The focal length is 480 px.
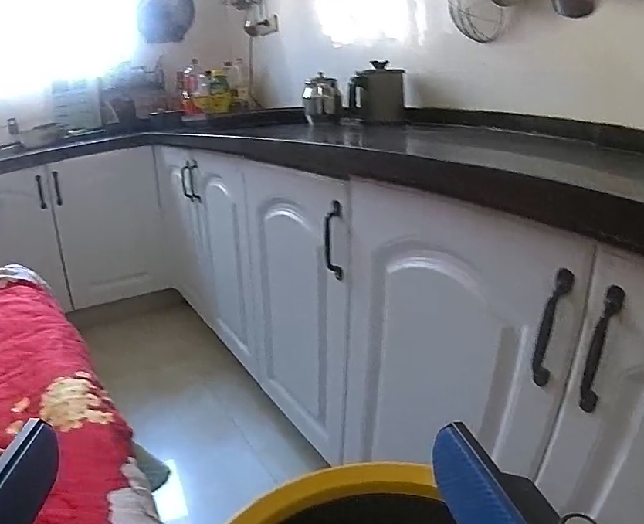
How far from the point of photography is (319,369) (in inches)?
35.76

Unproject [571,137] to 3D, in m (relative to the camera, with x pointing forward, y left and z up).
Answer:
(0.900, -0.547, 0.273)

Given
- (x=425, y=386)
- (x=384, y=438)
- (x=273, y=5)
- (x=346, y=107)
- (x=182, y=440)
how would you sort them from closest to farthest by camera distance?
(x=425, y=386)
(x=384, y=438)
(x=182, y=440)
(x=346, y=107)
(x=273, y=5)

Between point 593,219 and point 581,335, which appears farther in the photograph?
point 581,335

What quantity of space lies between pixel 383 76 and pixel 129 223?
108.9cm

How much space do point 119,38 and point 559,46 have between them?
1925 mm

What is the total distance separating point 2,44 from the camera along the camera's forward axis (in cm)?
167.2

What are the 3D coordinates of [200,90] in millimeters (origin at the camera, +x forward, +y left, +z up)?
(1911, 503, 748)

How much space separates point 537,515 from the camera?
71 millimetres

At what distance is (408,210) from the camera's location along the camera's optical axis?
601 mm

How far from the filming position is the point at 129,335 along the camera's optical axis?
166.1 cm

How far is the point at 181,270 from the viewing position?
1.71 meters

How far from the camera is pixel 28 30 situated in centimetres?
171.9

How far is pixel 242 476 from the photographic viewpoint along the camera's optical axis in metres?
1.03

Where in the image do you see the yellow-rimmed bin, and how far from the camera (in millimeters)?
(251, 516), 330 millimeters

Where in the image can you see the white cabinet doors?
(444,346)

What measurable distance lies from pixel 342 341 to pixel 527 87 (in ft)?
2.37

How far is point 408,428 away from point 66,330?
1.659 ft

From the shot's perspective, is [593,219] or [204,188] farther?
[204,188]
